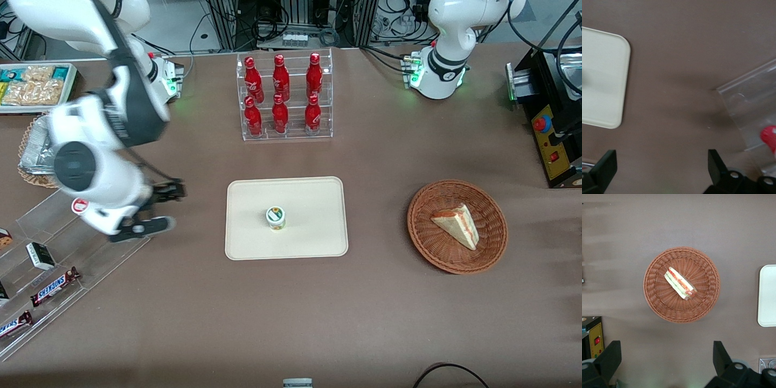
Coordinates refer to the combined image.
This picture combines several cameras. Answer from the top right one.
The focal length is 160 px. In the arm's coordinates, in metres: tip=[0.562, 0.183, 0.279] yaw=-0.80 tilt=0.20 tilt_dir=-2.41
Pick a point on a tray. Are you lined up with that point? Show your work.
Tray: at (598, 105)
Spot straight below the gripper: (670, 82)
Offset right in the image ≈ -0.211 m
Offset up in the image ≈ -0.063 m
Image right, in the arm's axes = (cos(yaw), sin(yaw)) = (cos(-0.80), sin(-0.80)) = (0.697, -0.717)
Image up, in the arm's axes = (-sin(yaw), cos(yaw)) = (0.717, 0.697)
Move = offset right × image right + offset up × image up = -0.211 × (0.697, -0.717) + (-0.063) × (0.717, 0.697) = (-0.192, 0.107) m
Target = tip + move = (0.562, 0.183) + (-0.192, 0.107) = (0.370, 0.290) m
Distance to move = √((-0.192)² + 0.107²) = 0.220 m
Lined up (within 0.02 m)? 0.220 ≥ 0.02, so no
